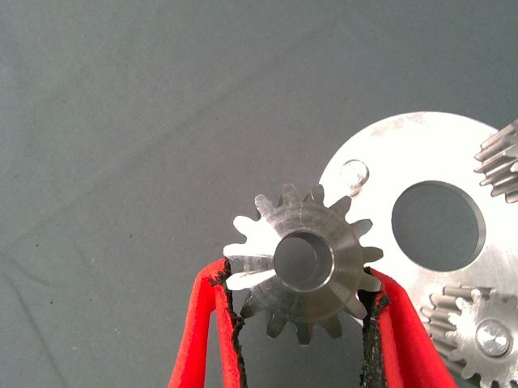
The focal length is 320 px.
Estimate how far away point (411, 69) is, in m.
0.20
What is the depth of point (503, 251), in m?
0.16
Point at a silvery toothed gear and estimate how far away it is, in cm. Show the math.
Pixel: (301, 297)
Opposite edges: (278, 205), (334, 337)
Apparent size = √((334 − 278)² + (337 − 205)²) = 143 px
Physical size ≈ 3.7 cm
Distance from the camera = focal length × physical size ÷ apparent size = 320 × 3.7 ÷ 143 = 8.3 cm
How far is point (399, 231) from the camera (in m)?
0.17
